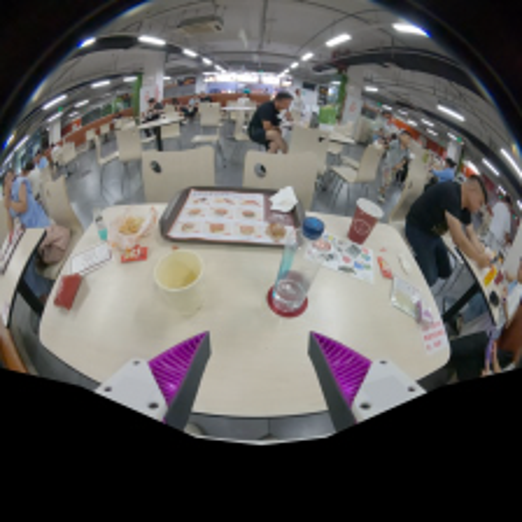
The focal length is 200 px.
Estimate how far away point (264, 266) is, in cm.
48.8
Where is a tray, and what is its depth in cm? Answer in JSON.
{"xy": [297, 215], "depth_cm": 60.9}
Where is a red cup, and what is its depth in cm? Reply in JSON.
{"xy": [367, 215], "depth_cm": 51.6}
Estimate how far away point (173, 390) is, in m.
0.07
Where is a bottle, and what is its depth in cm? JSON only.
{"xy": [301, 262], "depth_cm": 28.7}
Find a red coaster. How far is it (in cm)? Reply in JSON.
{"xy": [297, 313], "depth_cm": 41.1}
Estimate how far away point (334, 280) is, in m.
0.48
